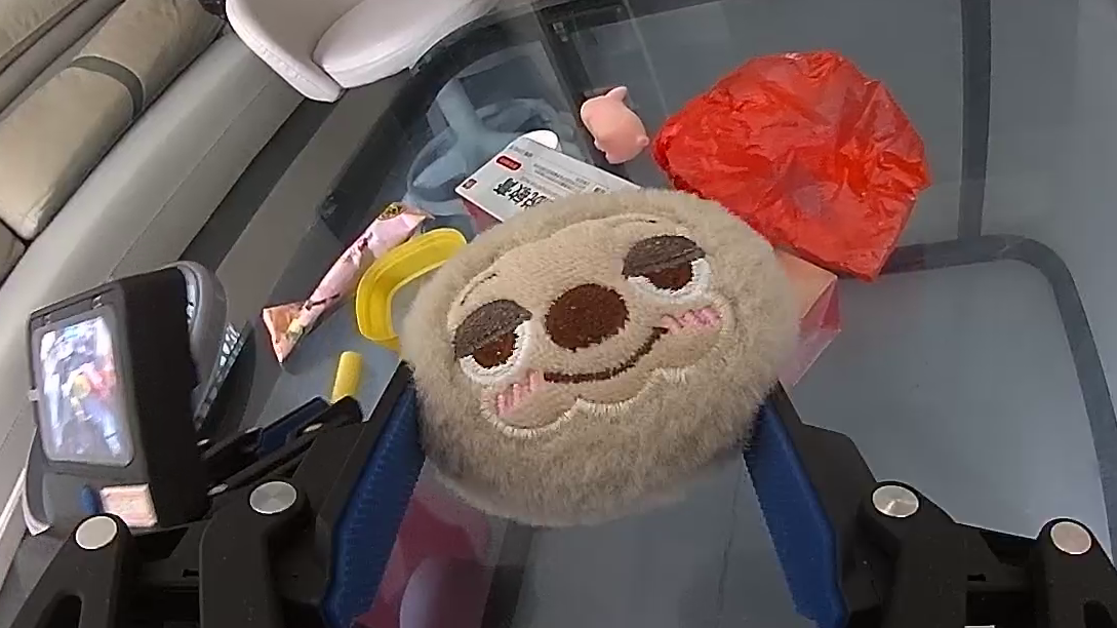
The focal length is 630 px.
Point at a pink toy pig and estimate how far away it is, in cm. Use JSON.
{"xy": [616, 129], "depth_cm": 35.3}
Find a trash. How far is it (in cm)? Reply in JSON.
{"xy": [798, 144], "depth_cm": 22.2}
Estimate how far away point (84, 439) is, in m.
0.14
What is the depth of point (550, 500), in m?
0.10
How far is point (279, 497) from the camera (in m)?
0.07
